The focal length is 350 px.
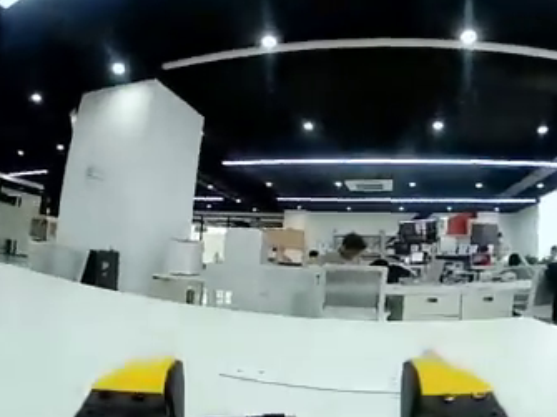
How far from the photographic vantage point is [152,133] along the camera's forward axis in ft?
10.043

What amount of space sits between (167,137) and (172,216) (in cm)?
79.2

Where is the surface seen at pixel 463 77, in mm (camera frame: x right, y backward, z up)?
(1973, -3206, 1392)

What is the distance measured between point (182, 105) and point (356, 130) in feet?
8.097

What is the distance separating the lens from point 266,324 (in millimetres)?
930

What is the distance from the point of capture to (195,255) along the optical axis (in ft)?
9.375

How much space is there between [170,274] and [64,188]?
1518 millimetres

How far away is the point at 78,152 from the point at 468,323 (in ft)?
11.483

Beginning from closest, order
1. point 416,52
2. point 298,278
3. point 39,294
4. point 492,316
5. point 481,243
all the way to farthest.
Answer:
point 39,294 → point 298,278 → point 492,316 → point 416,52 → point 481,243

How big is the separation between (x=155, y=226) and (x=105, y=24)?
2.011m

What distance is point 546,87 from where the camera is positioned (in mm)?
2960

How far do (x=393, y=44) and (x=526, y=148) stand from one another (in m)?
3.564

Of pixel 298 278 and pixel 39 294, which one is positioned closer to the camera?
pixel 39 294

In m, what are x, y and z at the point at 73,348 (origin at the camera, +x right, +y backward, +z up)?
(-0.350, -0.495, -0.243)

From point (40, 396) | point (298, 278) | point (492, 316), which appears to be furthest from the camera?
point (492, 316)

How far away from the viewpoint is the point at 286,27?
2835mm

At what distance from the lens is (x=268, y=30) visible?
9.520ft

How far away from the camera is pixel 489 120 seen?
3.938 meters

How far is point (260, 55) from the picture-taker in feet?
11.072

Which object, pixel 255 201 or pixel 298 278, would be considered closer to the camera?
pixel 298 278

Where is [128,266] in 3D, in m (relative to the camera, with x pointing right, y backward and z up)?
(-1.281, -2.802, -0.508)

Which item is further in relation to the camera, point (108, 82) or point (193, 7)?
point (108, 82)

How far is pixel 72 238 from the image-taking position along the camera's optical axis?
296.3 centimetres
